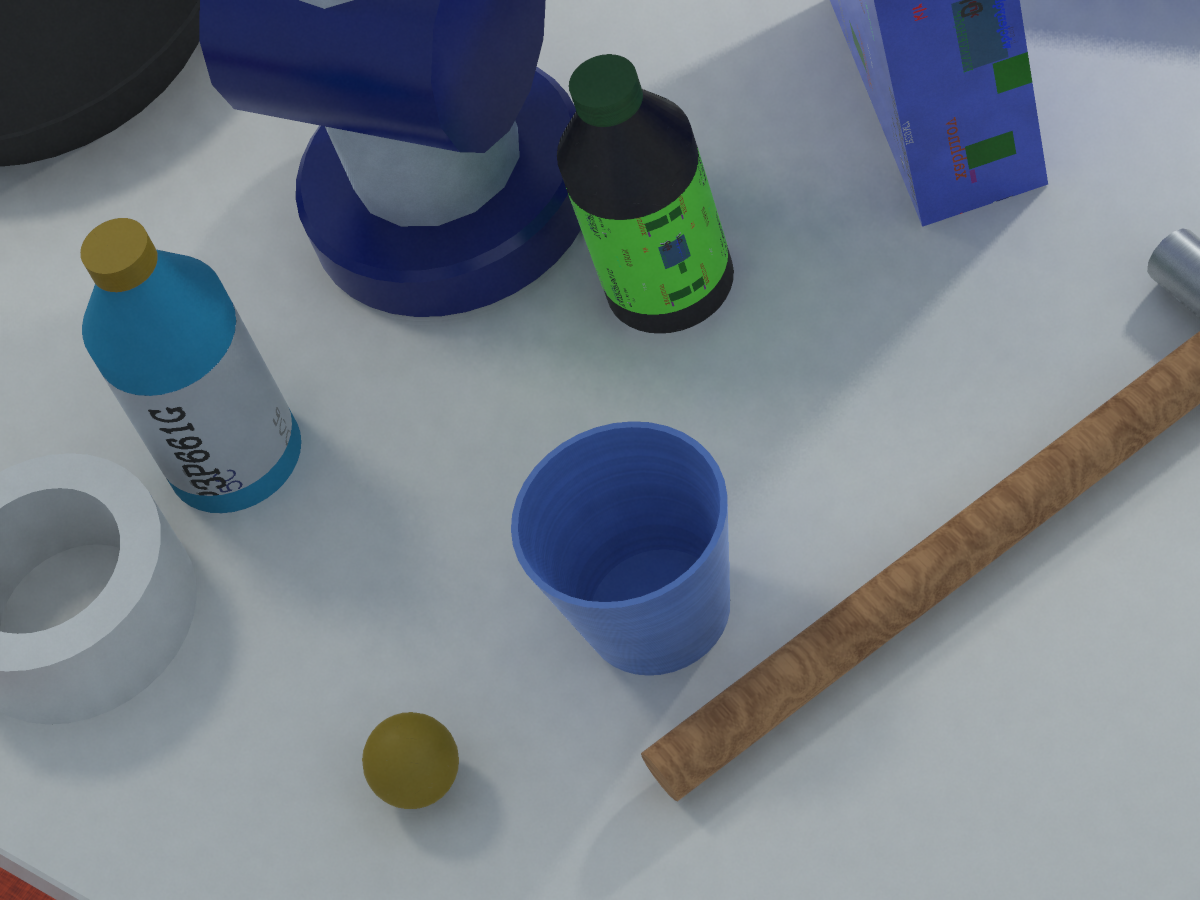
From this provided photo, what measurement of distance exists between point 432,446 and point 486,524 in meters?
0.05

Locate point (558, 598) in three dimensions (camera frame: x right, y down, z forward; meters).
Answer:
(-0.017, 0.060, 1.194)

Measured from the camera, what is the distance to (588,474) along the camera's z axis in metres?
1.25

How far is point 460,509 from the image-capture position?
1328 mm

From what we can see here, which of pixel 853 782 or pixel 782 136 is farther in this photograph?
pixel 782 136

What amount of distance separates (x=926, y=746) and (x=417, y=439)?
0.961ft

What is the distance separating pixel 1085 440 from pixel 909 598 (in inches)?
4.06

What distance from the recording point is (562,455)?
1.24m

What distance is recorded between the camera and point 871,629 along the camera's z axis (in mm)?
1221

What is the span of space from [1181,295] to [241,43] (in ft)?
1.40

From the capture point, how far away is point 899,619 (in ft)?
4.02

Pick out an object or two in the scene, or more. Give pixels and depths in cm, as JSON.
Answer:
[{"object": "ball", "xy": [410, 760], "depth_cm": 121.5}]

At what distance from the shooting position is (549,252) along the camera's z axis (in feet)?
4.54

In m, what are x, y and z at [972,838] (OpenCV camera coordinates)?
(0.150, 0.156, 1.181)

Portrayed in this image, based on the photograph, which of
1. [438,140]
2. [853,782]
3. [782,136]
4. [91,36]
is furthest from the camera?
[91,36]

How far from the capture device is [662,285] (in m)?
1.33

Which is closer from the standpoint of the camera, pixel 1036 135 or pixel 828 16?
pixel 1036 135

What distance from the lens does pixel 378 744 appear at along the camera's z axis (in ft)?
4.01
